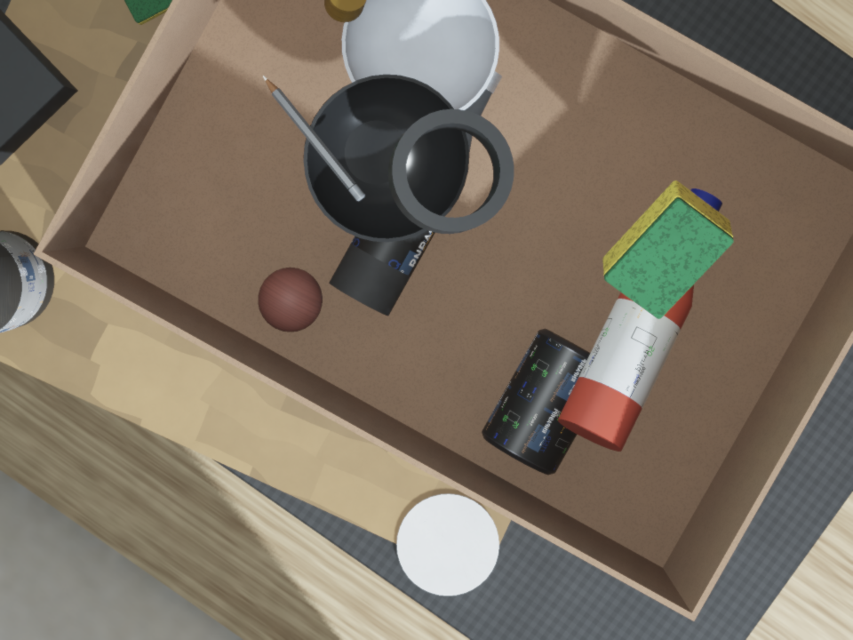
Prompt: does the camera sit more than 3 metres from the bowl located at [426, 44]
Yes or no?
Response: no

Prompt: depth from camera for the ball located at [290, 300]
[m]
Response: 1.88 metres

Prompt: In this picture, how far from the camera is the can located at [538, 404]? [m]
Response: 1.87 metres

Prompt: how far away is point [336, 117] from the camera in this shot
[m]
Response: 1.83 metres

Prompt: What's the camera's distance to point [427, 529]? [m]
Response: 1.95 metres

Prompt: What's the distance to point [470, 238] from the camera position? [m]
Response: 1.94 metres

Prompt: What's the range from the camera to point [60, 255]? [m]
Response: 1.77 metres

Prompt: Camera-wise, point [163, 585] or point [295, 204], which is closer?
Response: point [295, 204]

